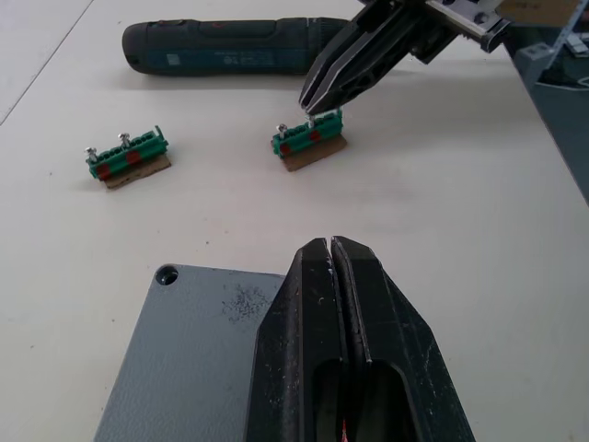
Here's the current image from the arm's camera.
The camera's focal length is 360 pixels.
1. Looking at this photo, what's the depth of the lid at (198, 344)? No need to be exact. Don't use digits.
one hundred twelve millimetres
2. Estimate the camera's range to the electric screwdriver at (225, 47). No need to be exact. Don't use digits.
two hundred fifty-seven millimetres
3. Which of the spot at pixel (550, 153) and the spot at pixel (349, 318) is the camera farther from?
the spot at pixel (550, 153)
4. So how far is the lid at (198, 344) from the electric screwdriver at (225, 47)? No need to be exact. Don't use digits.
two hundred eighteen millimetres
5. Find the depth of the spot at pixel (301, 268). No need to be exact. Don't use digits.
seventy-six millimetres
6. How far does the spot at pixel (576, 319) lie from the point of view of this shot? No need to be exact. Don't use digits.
one hundred sixty-seven millimetres
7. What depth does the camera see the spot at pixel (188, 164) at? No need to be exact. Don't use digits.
two hundred thirty-one millimetres
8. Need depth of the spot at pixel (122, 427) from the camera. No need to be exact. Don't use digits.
one hundred millimetres
